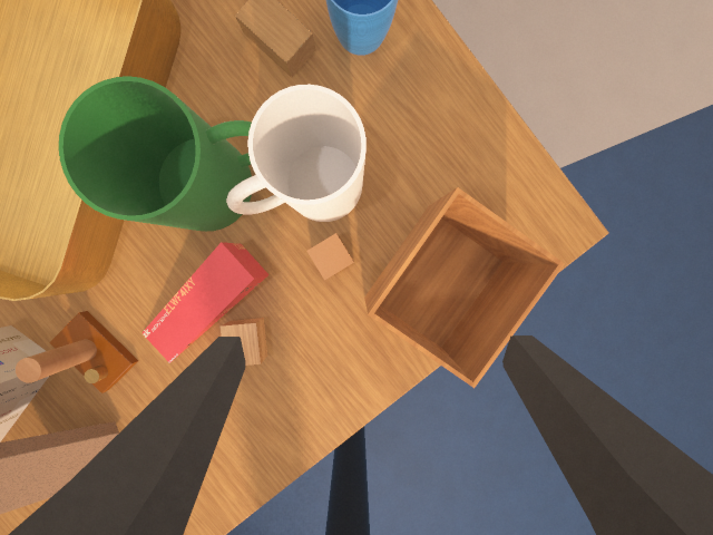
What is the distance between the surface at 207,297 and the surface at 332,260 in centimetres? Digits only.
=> 11.5
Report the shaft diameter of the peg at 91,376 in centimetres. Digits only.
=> 1.4
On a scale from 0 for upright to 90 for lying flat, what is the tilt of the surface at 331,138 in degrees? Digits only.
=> 0
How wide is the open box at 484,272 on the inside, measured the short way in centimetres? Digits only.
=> 8.6
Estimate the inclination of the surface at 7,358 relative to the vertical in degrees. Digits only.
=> 0
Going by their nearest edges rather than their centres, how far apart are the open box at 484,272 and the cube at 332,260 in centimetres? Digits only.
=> 2.8
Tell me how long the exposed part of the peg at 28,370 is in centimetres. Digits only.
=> 5.0
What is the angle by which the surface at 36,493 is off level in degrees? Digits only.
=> 61
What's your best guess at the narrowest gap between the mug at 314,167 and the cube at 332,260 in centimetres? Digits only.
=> 1.5
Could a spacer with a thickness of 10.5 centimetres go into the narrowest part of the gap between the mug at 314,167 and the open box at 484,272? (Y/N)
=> N
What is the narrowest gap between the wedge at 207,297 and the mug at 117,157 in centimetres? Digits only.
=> 2.1
